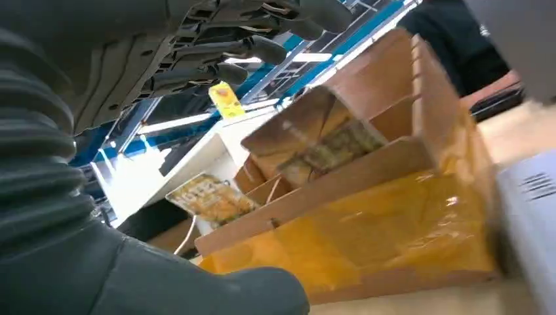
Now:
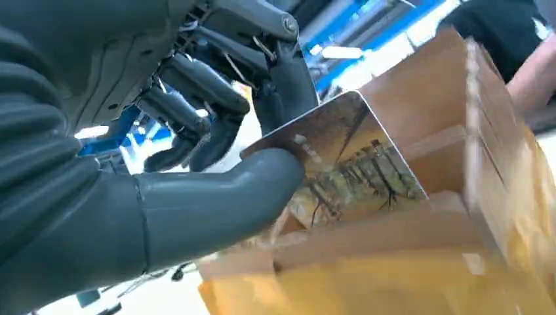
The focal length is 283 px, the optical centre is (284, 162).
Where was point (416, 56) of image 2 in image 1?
[373, 45]
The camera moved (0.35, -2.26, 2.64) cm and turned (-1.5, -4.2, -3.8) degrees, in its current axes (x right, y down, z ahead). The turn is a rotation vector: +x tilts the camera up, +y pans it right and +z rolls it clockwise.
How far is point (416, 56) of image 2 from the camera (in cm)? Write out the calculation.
In image 1: (373, 45)
Lens distortion: small
With the camera's turn undone = (373, 45) rotated by (1.5, 4.2, 3.8) degrees = (406, 40)
Parallax in y = 40 - 56 = -16 px
Pixels from centre = 40 - 162 = -122 px
Depth = (focal length * move down - pixels from centre * move ahead) / parallax = (283 * (-2.26) - (-122) * 2.64) / (-16) = (-639.58 - (-322.08)) / (-16) = -317.5 / (-16) = 19.8 cm
